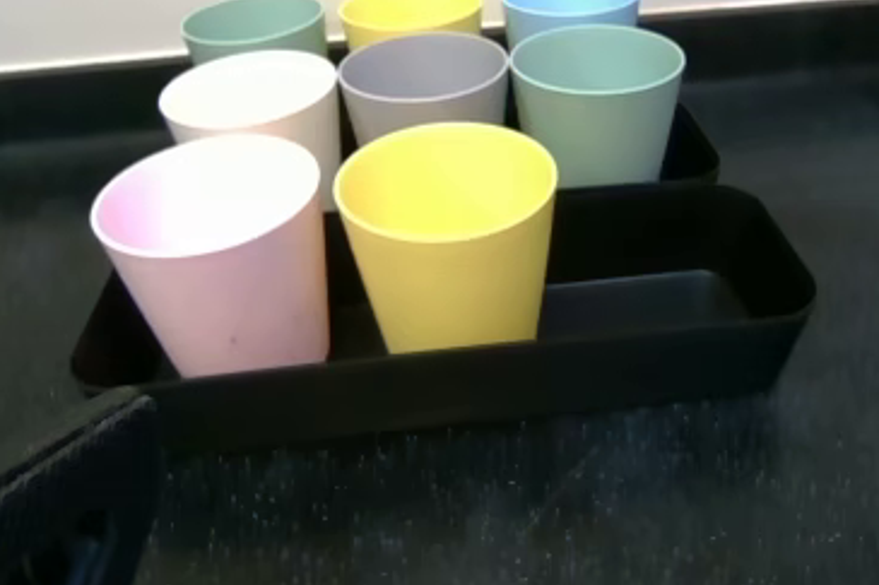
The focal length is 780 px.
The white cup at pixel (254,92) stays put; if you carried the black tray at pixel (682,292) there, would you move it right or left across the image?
left
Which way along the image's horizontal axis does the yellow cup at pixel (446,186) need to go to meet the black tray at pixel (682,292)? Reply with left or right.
right
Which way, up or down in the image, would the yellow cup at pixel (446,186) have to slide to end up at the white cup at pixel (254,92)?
up
